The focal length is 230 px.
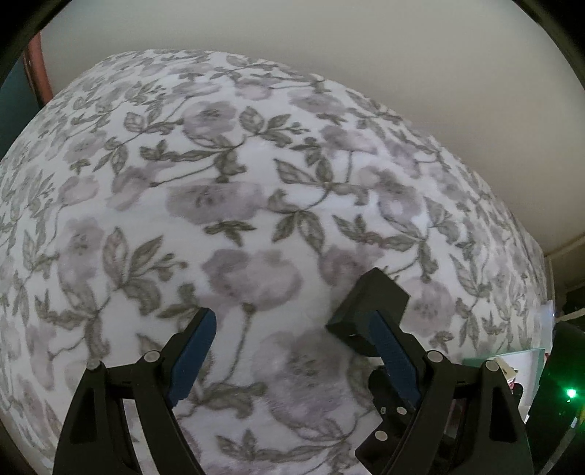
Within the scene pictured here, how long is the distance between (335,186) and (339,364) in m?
0.139

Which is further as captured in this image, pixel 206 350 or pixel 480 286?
pixel 480 286

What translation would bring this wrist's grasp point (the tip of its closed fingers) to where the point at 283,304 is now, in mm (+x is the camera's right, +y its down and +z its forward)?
(-5, 2, 20)

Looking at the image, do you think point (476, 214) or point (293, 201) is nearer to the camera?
point (293, 201)

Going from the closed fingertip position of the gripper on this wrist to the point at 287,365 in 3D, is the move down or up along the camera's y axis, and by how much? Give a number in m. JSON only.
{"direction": "down", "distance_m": 0.042}

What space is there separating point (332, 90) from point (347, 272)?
0.266m

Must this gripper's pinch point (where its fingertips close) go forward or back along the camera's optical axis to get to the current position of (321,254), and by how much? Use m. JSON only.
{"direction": "forward", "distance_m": 0.039}

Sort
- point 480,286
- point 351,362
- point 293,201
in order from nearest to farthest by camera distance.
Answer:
point 351,362 < point 293,201 < point 480,286

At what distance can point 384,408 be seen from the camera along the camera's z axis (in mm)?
102

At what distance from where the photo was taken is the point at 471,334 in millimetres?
174

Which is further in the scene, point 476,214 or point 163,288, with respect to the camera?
point 476,214

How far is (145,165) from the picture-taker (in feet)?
0.544

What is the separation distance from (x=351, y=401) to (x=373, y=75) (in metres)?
0.422

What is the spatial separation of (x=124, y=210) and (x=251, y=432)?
193 millimetres

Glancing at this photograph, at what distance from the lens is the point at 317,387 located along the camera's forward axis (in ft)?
0.442

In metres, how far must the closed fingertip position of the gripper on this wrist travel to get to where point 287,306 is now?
0.021

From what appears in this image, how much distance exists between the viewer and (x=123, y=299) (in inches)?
4.95

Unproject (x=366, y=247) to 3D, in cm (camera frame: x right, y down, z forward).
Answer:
(6.2, -0.3, 18.0)

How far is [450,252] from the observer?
0.201m

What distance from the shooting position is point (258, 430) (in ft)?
0.379

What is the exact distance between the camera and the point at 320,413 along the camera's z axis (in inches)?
5.03

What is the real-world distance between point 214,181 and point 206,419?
181 millimetres

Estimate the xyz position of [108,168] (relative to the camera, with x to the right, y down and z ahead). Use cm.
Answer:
(-18.3, -8.3, 15.6)

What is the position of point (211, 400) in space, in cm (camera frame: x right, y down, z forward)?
(-5.3, 9.9, 11.7)

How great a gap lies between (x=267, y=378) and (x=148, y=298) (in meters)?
0.098

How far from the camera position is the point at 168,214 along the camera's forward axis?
0.497 feet

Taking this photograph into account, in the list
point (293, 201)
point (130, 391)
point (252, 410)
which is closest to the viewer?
point (130, 391)
